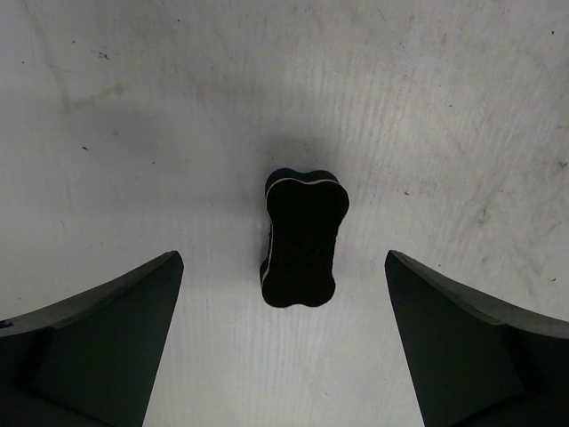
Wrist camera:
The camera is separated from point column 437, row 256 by 0.200 meters.
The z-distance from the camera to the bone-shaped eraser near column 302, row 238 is 0.165 meters.
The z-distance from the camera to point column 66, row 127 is 0.153 meters.
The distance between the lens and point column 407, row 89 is 0.160 meters.
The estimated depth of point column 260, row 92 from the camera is 0.155 meters.
